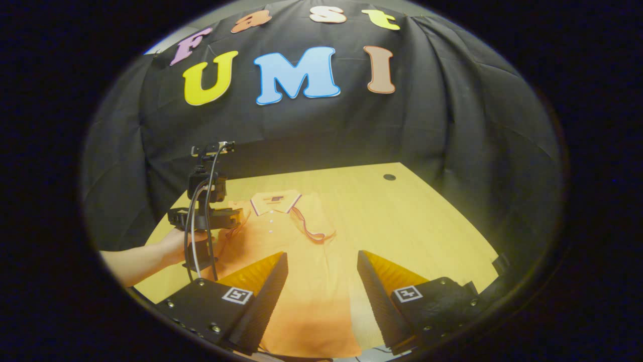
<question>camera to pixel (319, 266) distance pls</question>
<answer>307 millimetres</answer>
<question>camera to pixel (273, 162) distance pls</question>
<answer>698 millimetres</answer>
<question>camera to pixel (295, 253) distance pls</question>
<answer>339 millimetres</answer>
